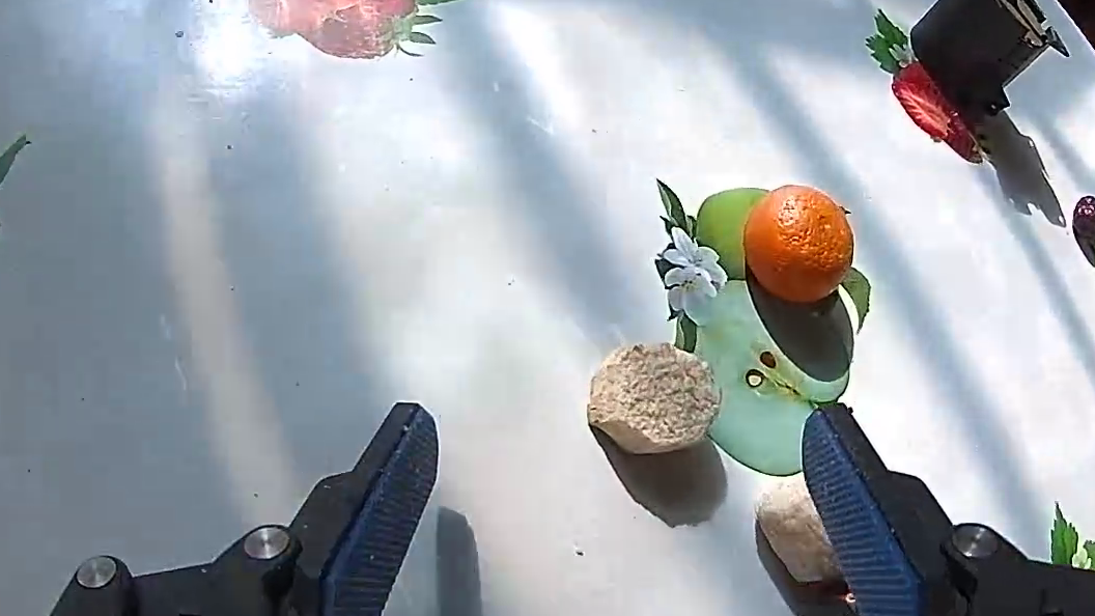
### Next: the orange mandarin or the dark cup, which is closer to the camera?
In the depth comparison of the orange mandarin and the dark cup, the closer one is the orange mandarin.

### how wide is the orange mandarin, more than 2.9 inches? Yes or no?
No

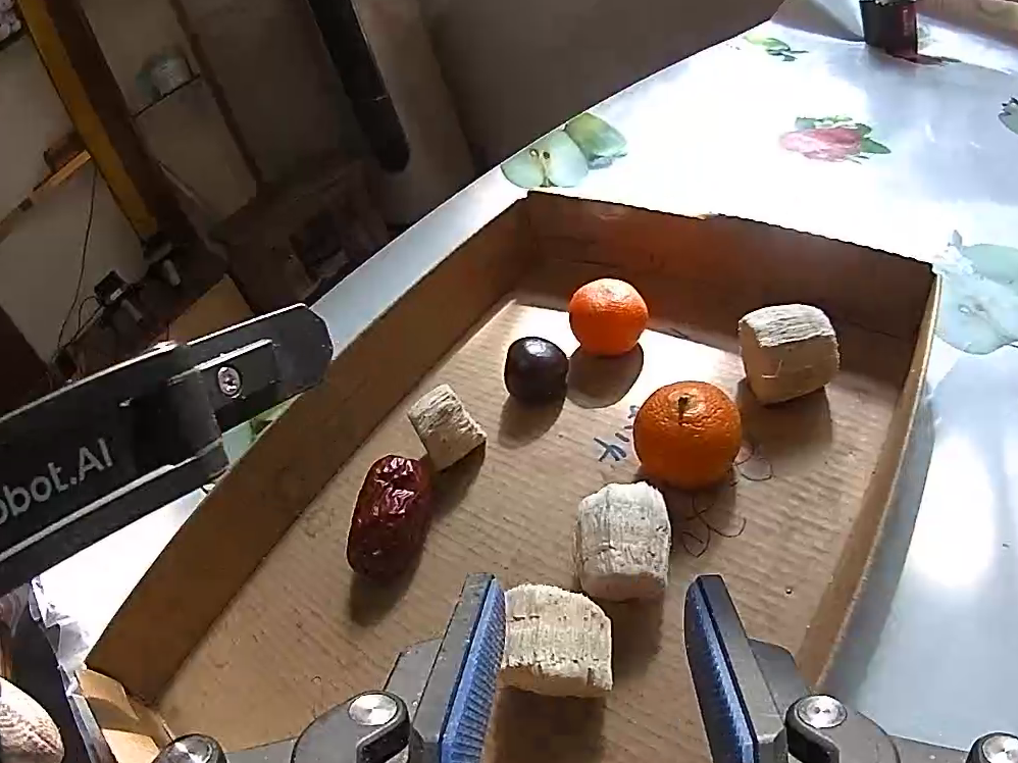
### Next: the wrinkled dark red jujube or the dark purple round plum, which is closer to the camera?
In the depth comparison of the wrinkled dark red jujube and the dark purple round plum, the closer one is the wrinkled dark red jujube.

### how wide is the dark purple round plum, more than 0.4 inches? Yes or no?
Yes

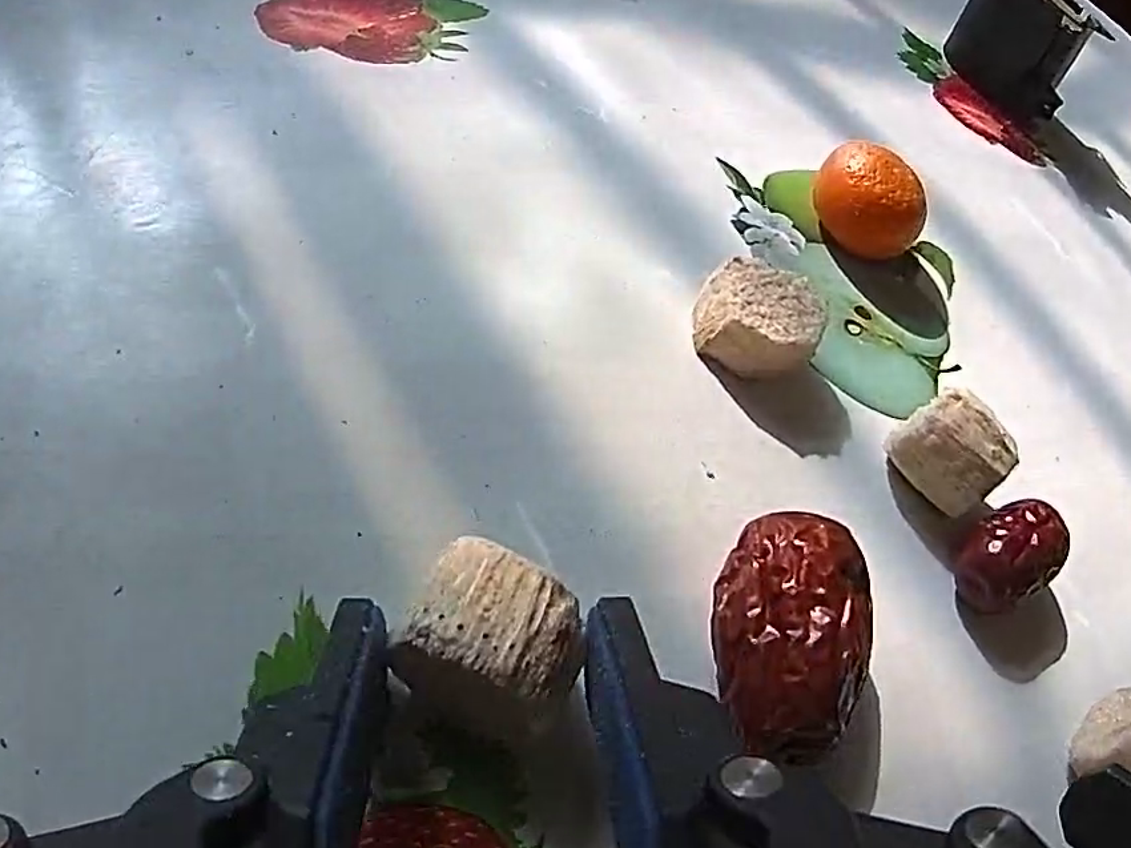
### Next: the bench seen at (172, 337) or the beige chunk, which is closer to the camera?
In the depth comparison of the bench and the beige chunk, the closer one is the beige chunk.

